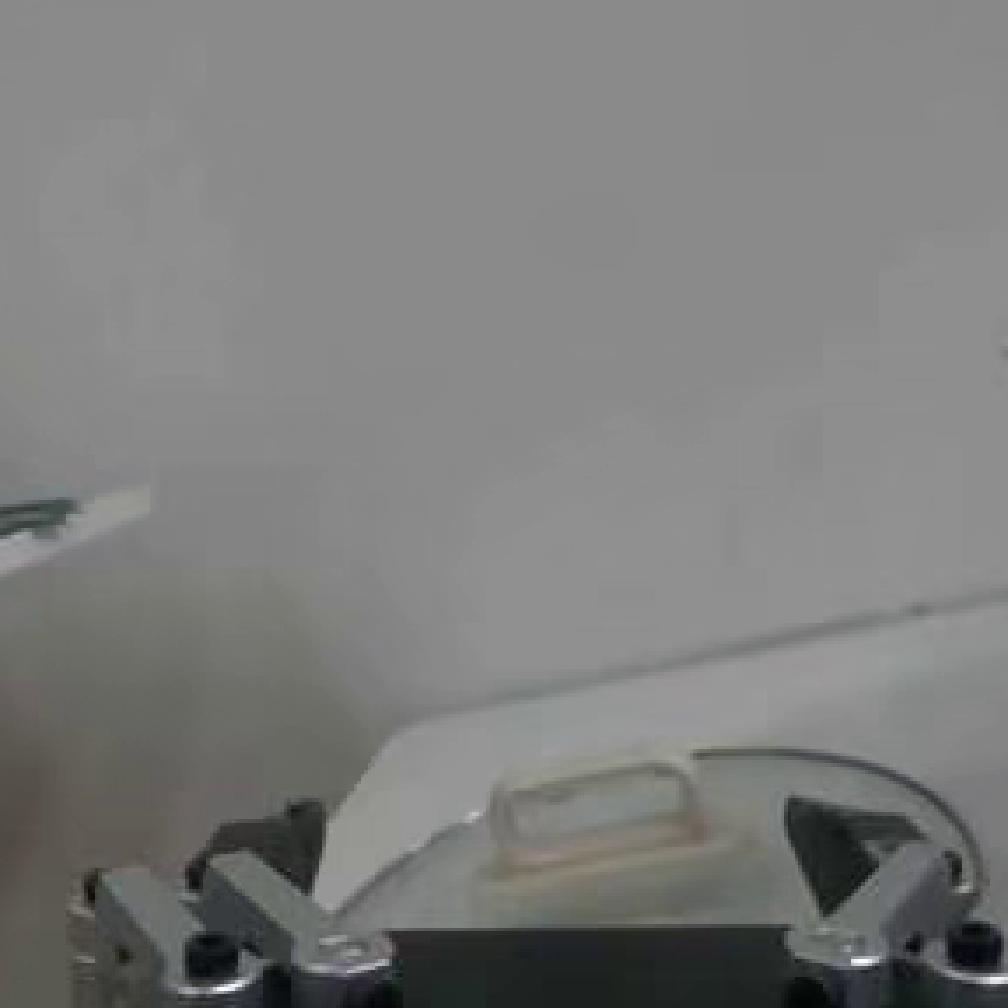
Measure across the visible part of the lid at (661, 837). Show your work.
Physical span ≈ 25.9 cm
Edges: (423, 841), (966, 832)
Apparent span = √((966 − 423)² + (841 − 832)²) = 543 px
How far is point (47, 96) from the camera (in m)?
0.756
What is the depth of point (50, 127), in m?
0.761
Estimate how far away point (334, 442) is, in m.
0.773
